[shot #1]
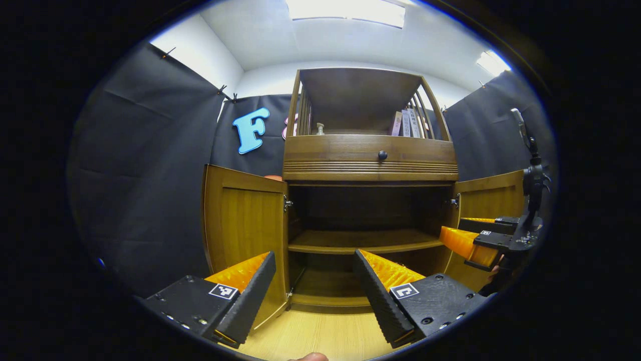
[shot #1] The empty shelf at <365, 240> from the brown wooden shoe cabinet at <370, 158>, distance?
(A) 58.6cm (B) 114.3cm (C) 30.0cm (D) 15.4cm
(C) 30.0cm
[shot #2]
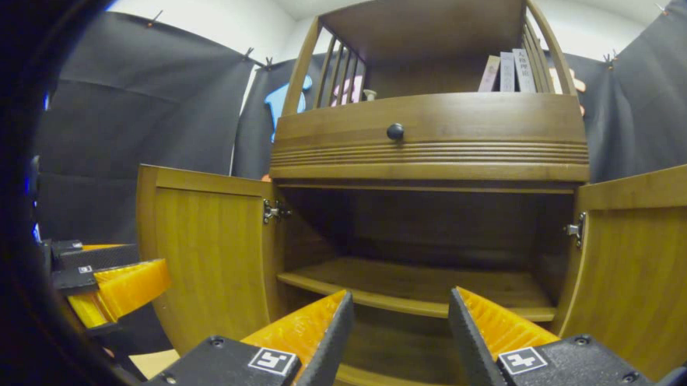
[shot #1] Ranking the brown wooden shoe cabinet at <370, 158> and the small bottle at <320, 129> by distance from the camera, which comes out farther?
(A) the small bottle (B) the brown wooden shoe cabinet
(A) the small bottle
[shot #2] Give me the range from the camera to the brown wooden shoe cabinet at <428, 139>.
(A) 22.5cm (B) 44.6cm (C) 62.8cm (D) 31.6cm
(D) 31.6cm
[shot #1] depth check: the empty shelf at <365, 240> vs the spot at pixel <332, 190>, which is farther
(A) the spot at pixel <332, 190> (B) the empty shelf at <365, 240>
(A) the spot at pixel <332, 190>
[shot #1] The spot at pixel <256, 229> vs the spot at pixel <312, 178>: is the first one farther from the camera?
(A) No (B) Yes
(A) No
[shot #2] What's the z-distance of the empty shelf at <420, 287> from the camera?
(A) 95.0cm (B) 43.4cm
(B) 43.4cm
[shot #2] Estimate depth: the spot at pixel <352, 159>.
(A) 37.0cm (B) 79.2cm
(A) 37.0cm
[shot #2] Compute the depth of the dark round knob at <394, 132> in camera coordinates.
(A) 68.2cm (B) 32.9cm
(B) 32.9cm
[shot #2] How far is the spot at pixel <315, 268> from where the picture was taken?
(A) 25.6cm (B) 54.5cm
(B) 54.5cm
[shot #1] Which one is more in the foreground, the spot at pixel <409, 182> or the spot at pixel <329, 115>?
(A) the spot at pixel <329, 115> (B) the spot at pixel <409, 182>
(B) the spot at pixel <409, 182>
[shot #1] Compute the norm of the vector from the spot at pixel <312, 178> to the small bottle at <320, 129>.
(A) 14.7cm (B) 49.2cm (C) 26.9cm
(B) 49.2cm
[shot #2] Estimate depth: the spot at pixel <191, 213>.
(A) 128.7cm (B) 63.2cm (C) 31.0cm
(C) 31.0cm
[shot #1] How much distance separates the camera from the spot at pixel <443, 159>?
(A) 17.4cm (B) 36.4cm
(B) 36.4cm
